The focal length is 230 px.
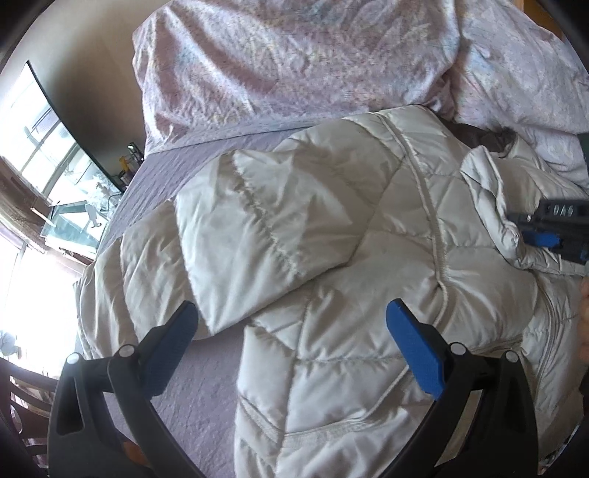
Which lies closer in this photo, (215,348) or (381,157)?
(215,348)

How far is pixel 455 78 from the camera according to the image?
0.706 ft

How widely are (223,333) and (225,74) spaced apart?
0.341 m

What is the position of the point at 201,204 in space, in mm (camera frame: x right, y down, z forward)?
(-96, -37, 218)

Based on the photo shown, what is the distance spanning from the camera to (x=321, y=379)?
0.123m

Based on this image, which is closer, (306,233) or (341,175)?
(306,233)

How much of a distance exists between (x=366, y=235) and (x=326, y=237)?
35 millimetres

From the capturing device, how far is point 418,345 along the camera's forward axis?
0.239ft

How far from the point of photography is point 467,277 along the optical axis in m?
0.141

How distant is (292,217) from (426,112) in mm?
256

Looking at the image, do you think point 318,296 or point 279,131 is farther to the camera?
point 279,131

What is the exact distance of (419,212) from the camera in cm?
19.2

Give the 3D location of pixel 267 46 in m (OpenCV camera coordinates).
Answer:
(-0.036, -0.267, 0.225)

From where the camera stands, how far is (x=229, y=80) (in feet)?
0.868

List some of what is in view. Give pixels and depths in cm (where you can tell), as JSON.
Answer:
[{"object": "rumpled pink-lilac duvet", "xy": [295, 63], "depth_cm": 24.1}, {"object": "dark chair", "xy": [22, 397]}, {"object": "bright window", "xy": [41, 154]}, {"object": "pale grey quilted puffer jacket", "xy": [331, 257], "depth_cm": 16.6}, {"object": "lilac bed sheet", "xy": [191, 397], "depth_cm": 15.9}]

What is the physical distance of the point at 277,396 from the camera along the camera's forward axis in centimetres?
12.6

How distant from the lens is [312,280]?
0.550ft

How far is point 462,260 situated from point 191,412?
0.286 metres
